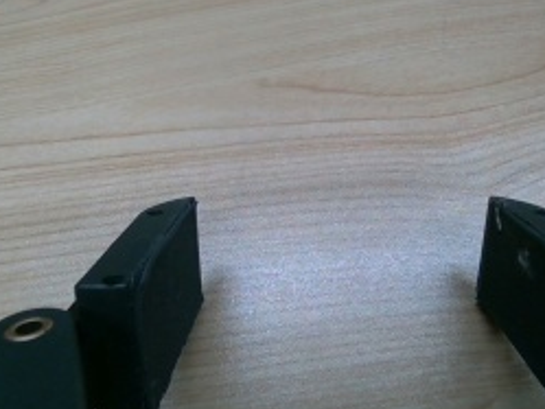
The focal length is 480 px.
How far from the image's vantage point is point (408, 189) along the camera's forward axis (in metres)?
0.120

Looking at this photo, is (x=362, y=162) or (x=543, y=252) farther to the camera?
(x=362, y=162)

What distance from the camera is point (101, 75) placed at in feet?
0.477

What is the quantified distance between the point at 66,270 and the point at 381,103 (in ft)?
0.306

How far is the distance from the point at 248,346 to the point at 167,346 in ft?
0.094

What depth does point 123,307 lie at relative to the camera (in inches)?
2.62

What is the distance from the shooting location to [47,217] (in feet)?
0.400

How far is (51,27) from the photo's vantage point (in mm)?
158

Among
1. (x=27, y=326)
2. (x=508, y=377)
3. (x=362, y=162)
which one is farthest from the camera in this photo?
(x=362, y=162)

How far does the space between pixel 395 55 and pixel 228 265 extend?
0.082m

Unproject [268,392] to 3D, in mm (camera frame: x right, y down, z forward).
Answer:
(-1, 39, 98)

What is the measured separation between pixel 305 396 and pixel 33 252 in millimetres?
73

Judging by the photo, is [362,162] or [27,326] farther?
[362,162]

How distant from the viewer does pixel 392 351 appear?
0.329 ft

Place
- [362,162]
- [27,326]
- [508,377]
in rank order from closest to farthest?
[27,326], [508,377], [362,162]

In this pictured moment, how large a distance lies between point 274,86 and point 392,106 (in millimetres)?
35

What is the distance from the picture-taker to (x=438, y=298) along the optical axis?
4.14 inches

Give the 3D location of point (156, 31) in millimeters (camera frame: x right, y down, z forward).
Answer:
(-37, -55, 154)

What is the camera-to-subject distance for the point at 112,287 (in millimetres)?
66

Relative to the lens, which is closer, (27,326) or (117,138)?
(27,326)

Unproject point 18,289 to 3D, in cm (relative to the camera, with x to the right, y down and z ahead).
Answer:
(-5.9, 2.0, 11.3)

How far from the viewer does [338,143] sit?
0.419 feet
